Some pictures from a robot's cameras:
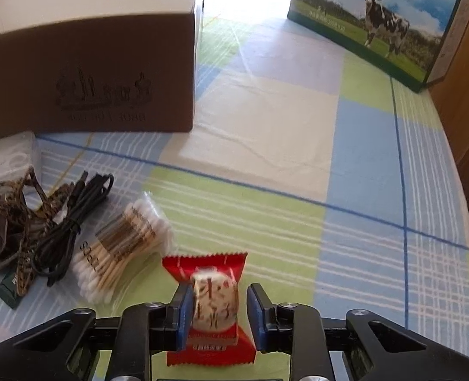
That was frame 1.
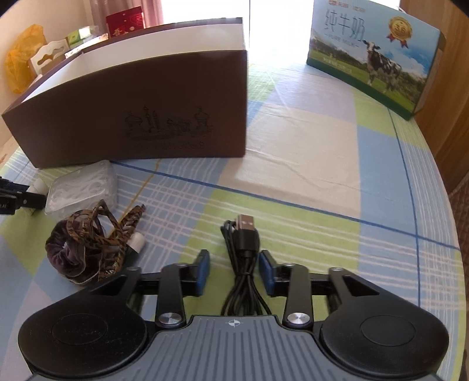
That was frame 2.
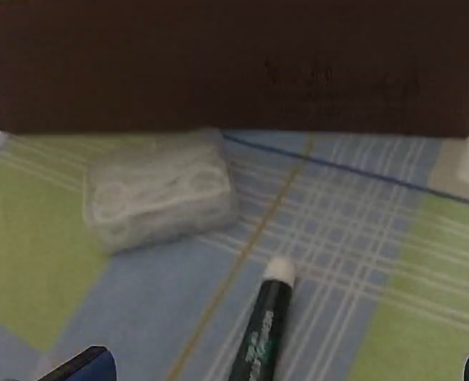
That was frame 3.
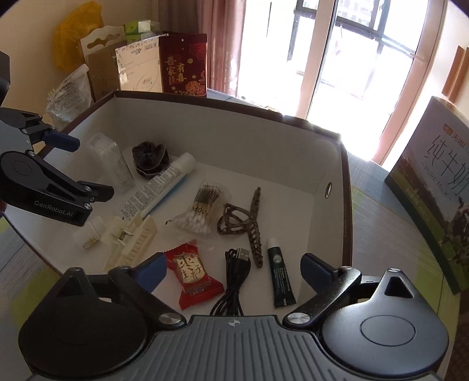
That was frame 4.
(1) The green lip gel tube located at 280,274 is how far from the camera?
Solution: About 0.232 m from the camera.
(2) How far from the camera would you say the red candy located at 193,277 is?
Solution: I'd say 0.210 m.
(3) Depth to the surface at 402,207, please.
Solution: About 0.321 m.
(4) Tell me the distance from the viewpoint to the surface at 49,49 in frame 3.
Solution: About 0.314 m from the camera.
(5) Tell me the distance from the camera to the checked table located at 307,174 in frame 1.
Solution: About 0.279 m.
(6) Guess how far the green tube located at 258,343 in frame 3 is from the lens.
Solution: It's roughly 0.238 m from the lens.
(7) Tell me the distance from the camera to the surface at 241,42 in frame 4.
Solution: I'd say 1.142 m.
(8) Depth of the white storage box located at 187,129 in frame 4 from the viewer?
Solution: The camera is 0.296 m from the white storage box located at 187,129 in frame 4.
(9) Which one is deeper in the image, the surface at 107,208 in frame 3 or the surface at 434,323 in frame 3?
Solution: That's the surface at 107,208 in frame 3.
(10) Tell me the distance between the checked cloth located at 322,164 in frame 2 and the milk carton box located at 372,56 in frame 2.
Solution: Straight line: 0.289 m.
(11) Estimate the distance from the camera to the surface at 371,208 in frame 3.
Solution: I'd say 0.290 m.
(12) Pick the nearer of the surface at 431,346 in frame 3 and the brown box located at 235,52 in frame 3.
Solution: The surface at 431,346 in frame 3 is nearer.
